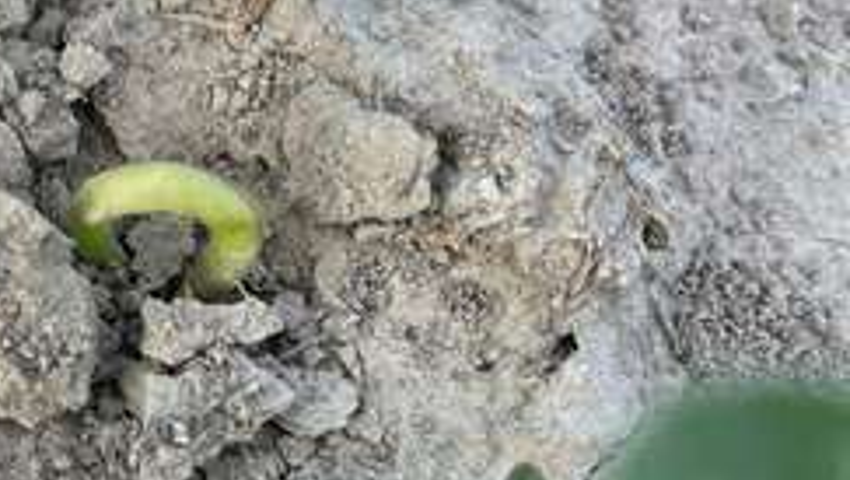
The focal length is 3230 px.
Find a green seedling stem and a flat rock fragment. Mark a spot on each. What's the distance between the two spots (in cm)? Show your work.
Green seedling stem: pixel (180, 201), depth ≈ 32.4 cm
Flat rock fragment: pixel (1, 289), depth ≈ 32.1 cm
Gap in the image plane ≈ 2.0 cm
Depth gap = 32.4 - 32.1 = 0.3 cm
Straight-line distance = √(gap in the image plane² + depth gap²) = √(2.0² + 0.3²) = 2.0 cm
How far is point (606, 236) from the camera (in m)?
0.338
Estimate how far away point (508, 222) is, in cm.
33.6
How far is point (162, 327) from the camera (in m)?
0.326
